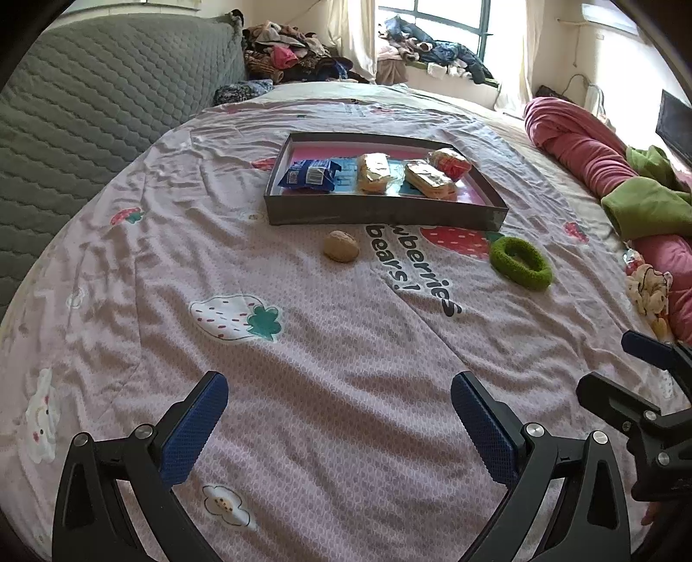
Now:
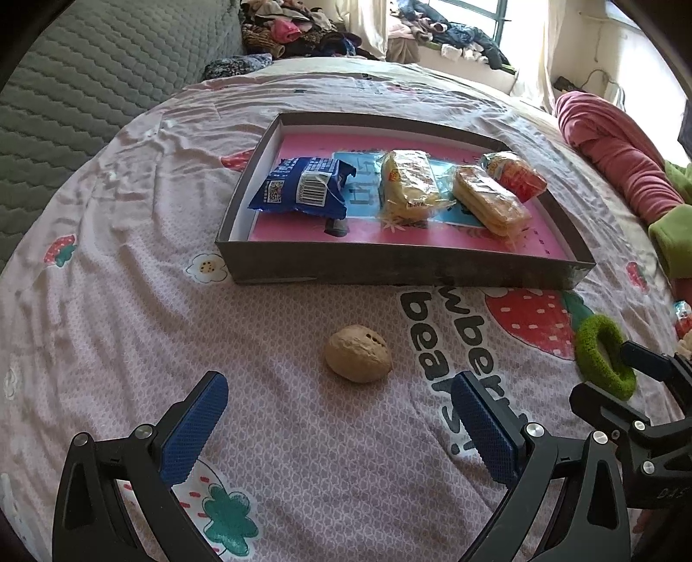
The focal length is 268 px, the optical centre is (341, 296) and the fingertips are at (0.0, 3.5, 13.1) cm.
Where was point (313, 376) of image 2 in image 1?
[316, 257]
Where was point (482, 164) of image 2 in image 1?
[428, 159]
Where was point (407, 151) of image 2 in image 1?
[374, 154]
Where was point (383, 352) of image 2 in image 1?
[354, 241]
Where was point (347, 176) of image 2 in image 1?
[336, 171]
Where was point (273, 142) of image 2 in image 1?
[287, 152]
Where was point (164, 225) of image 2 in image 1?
[220, 198]
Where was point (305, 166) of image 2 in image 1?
[310, 164]
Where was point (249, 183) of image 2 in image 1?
[276, 174]
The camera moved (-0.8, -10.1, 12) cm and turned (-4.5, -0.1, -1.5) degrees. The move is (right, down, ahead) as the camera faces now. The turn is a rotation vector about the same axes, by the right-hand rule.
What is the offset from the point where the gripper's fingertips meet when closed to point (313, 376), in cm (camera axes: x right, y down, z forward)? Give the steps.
Match in image 1: (316, 257)
Lens distortion: small
With the camera's turn undone = (316, 257) rotated by (4.5, 0.1, 1.5) degrees = (317, 235)
Disparity in y = 235 - 376 = -141 px
Pixels from centre = 235 - 296 = -61 px
Depth = (focal length * move down - pixels from centre * move ahead) / disparity = (268 * (-10.1) - (-61) * 12) / (-141) = (-2706.8 - (-732)) / (-141) = -1974.8 / (-141) = 14.0 cm
Right of the camera = (x - centre x) * depth / focal length = (313 - 341) * 14.0 / 268 = -1.5 cm
Down from the camera = (y - centre y) * depth / focal length = (376 - 296) * 14.0 / 268 = 4.2 cm
From the fingertips = (right, down, depth) - fingertips = (-1.5, 4.2, 14.0) - (0.0, 3.5, 13.1) = (-1.5, 0.7, 0.9) cm
Between the fingers? maybe
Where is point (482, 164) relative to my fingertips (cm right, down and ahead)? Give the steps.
Match in image 1: (428, 159)
Lens distortion: too large to triangulate
Depth: about 23.2 cm
Right of the camera: about 15.1 cm
Down from the camera: about -14.1 cm
From the fingertips = (right, down, depth) - fingertips = (15.1, -14.1, 23.2) - (0.0, 3.5, 13.1) = (15.1, -17.6, 10.1) cm
Between the fingers? no
